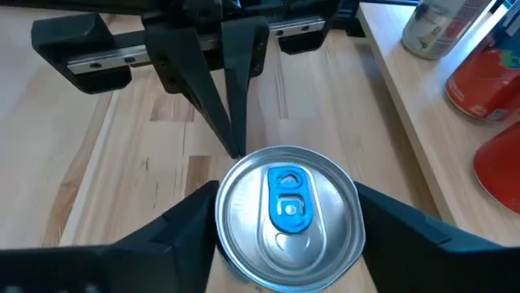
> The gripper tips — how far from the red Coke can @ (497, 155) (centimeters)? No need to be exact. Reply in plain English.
18 cm.
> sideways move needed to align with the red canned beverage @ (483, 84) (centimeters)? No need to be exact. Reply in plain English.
Looks like 18 cm right.
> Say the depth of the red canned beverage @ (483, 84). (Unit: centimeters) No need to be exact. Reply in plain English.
Approximately 22 cm.
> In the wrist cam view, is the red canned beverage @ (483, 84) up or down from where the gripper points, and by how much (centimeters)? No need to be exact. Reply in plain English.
Offset is 3 cm up.
